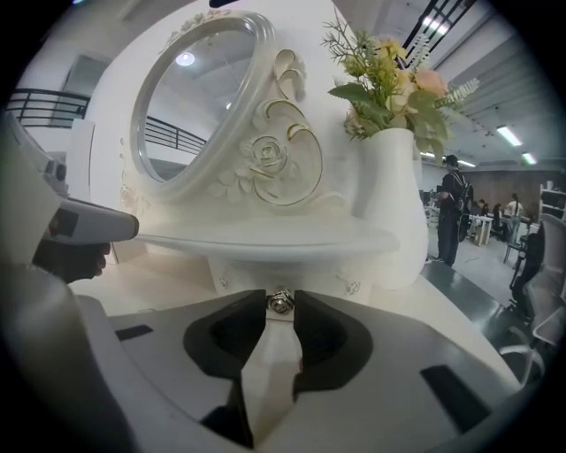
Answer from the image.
pixel of the raised shelf: <265, 239>
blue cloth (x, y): Not in this picture.
